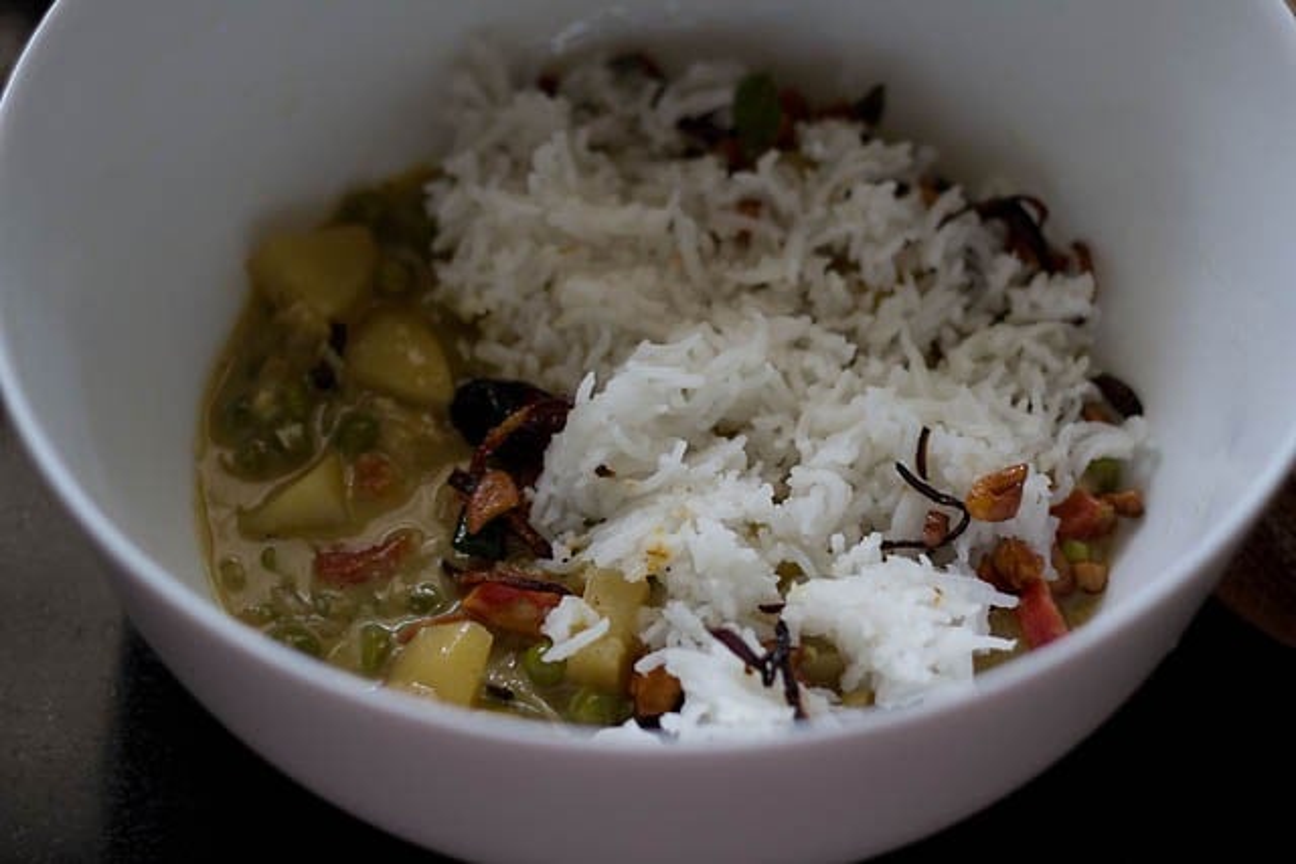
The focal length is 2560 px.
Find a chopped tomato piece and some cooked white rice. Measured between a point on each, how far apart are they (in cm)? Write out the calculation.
Chopped tomato piece: pixel (511, 608), depth ≈ 42.5 cm
Cooked white rice: pixel (758, 373), depth ≈ 45.0 cm
Difference in the image plane ≈ 5.8 cm
Depth difference = 45.0 − 42.5 = 2.5 cm
Total distance = √(difference in the image plane² + depth difference²) = √(5.8² + 2.5²) = 6.3 cm
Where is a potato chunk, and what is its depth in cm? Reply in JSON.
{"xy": [316, 268], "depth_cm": 47.9}
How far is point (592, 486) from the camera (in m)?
0.437
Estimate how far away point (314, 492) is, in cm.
44.9
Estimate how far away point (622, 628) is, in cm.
41.7
